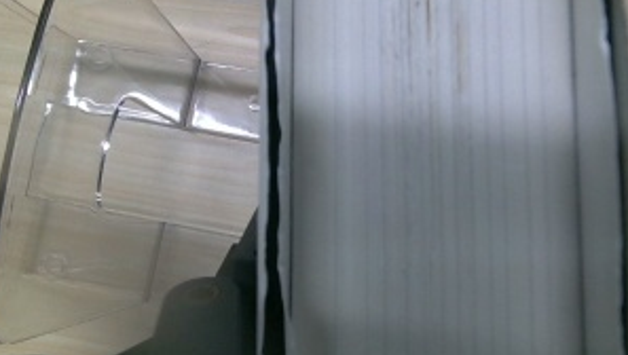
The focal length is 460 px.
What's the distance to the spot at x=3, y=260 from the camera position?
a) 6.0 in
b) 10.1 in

a

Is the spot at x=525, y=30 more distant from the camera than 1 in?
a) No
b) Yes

b

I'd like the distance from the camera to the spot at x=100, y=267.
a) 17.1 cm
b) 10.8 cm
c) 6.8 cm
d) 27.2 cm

d

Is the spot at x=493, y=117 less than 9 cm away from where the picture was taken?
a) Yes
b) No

a

